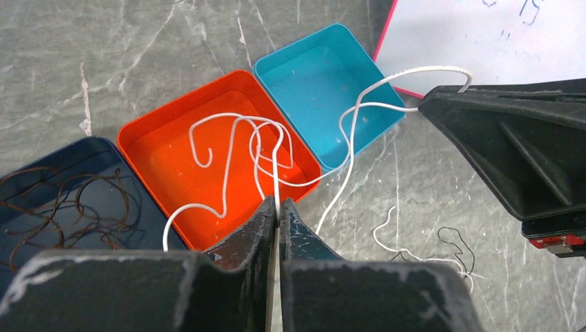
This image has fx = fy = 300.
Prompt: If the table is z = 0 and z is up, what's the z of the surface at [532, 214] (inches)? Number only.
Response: 11.6

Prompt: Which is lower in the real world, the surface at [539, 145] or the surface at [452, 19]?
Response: surface at [452, 19]

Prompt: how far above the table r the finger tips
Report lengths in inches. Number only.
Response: 10.0

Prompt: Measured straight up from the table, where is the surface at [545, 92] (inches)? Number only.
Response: 12.8

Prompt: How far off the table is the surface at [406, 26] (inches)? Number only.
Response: 3.2

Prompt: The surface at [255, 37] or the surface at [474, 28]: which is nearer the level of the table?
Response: surface at [255, 37]

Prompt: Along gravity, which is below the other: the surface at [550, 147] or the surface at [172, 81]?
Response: surface at [172, 81]

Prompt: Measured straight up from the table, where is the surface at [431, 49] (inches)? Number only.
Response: 2.9

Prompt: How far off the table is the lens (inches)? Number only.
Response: 15.7

